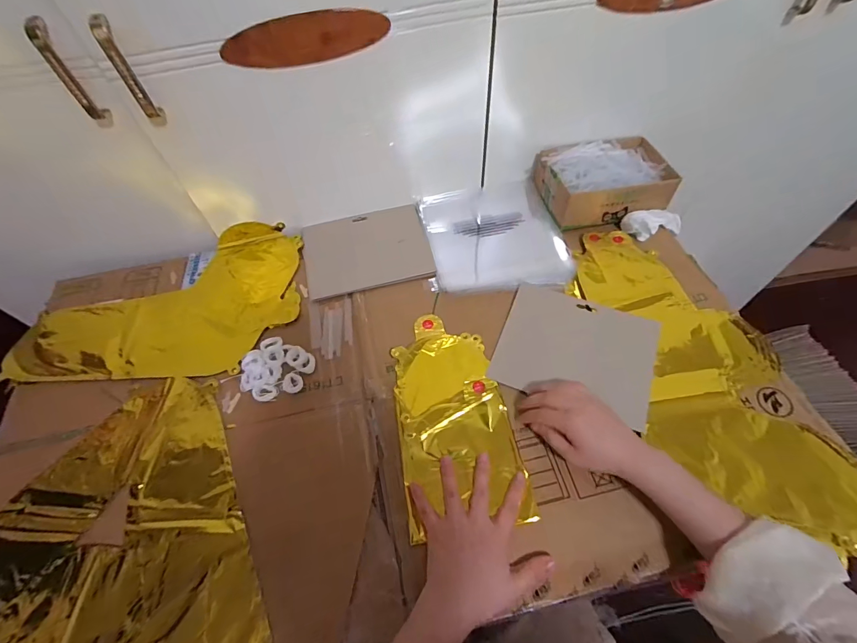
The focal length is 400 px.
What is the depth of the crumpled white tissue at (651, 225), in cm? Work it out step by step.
Opposite edges: (620, 227), (681, 223)
True size ≈ 9.7 cm
Size in pixels = sqrt((681 - 620)^2 + (227 - 223)^2) = 61 px
Depth = focal length * true size / size in pixels = 400 * 9.7 / 61 = 63.6 cm
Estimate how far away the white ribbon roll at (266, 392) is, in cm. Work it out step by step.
Opposite edges: (251, 392), (278, 392)
True size ≈ 3.5 cm
Size in pixels = 278 - 251 = 27 px
Depth = focal length * true size / size in pixels = 400 * 3.5 / 27 = 51.9 cm
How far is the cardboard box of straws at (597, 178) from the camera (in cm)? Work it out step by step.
Opposite edges: (536, 192), (678, 174)
True size ≈ 23.0 cm
Size in pixels = sqrt((678 - 536)^2 + (192 - 174)^2) = 143 px
Depth = focal length * true size / size in pixels = 400 * 23.0 / 143 = 64.3 cm
